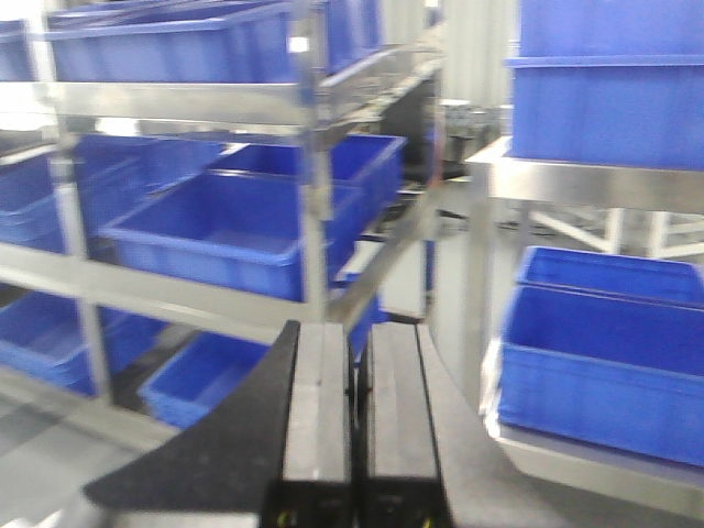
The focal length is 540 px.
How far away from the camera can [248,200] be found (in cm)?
136.7

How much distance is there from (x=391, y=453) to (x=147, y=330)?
1.637 meters

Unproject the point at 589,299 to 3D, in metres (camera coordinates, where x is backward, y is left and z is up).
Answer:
(-1.186, -0.532, -0.131)

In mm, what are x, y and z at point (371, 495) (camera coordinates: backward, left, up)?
(-75, -4, -35)

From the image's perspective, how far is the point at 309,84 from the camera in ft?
2.800

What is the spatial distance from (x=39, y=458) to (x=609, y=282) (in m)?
1.645

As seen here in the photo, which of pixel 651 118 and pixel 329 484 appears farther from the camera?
pixel 651 118

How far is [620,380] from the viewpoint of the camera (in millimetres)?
905

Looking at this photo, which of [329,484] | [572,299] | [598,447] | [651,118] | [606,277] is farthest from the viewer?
[606,277]

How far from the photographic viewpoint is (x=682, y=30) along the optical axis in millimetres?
721

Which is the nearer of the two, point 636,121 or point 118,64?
point 636,121

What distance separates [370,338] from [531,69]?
0.798 m

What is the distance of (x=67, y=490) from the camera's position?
4.619ft

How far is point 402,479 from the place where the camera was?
7.3 centimetres

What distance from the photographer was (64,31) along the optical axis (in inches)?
39.45

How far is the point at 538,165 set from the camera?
0.784 metres

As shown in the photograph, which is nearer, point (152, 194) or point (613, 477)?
point (613, 477)

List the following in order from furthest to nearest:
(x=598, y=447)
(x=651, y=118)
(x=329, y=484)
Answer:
(x=598, y=447)
(x=651, y=118)
(x=329, y=484)

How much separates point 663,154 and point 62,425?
68.57 inches

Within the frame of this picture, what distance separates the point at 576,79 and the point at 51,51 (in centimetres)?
93.9

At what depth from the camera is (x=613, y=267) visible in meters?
1.463

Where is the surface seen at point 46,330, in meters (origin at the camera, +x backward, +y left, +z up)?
(-1.766, 0.955, -0.295)

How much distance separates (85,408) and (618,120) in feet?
4.908
